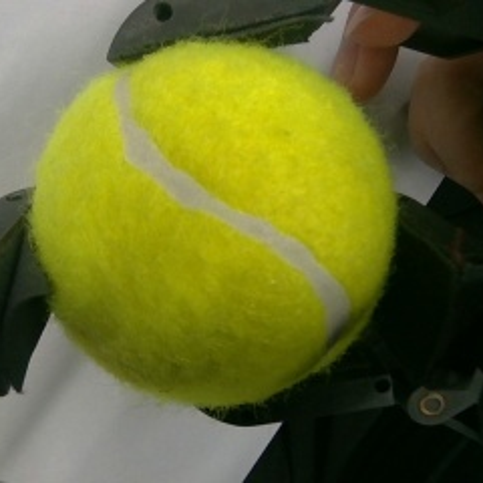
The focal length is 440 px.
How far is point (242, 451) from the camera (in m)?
0.18
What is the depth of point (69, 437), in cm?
16.4
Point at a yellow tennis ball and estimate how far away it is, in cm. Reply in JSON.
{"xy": [214, 220], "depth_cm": 7.1}
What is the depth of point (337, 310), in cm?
7.5
